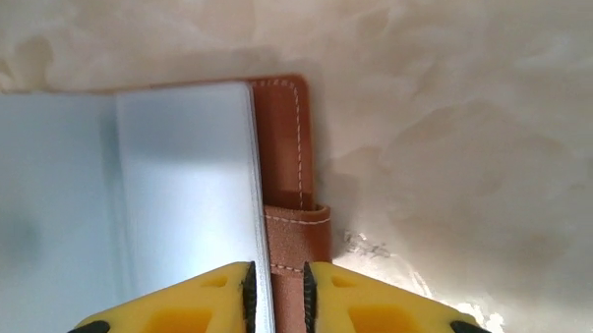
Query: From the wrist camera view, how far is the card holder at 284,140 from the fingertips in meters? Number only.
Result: 0.042
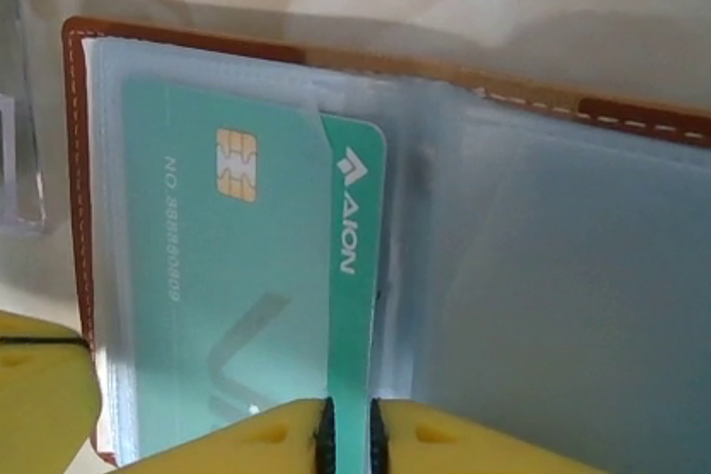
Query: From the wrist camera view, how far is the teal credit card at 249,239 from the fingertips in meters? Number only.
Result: 0.033
